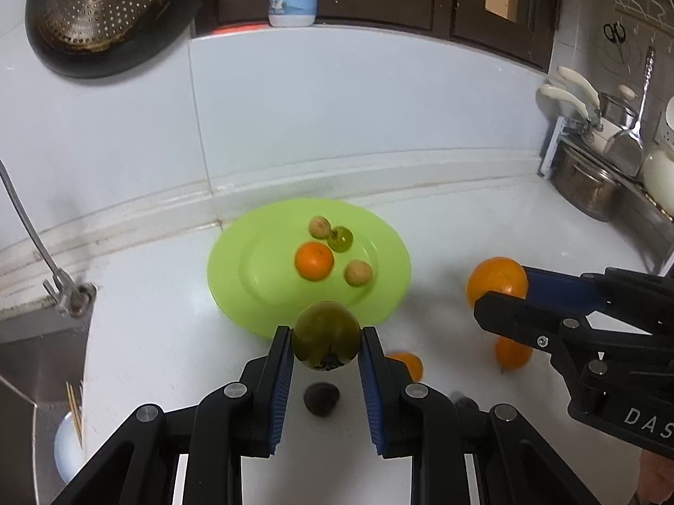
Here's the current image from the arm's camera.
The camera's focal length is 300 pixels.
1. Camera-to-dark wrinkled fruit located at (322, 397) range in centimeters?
20.8
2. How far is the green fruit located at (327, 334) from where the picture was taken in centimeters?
10.9
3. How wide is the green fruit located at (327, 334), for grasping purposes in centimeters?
2.7
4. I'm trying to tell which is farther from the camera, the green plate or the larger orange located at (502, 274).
green plate
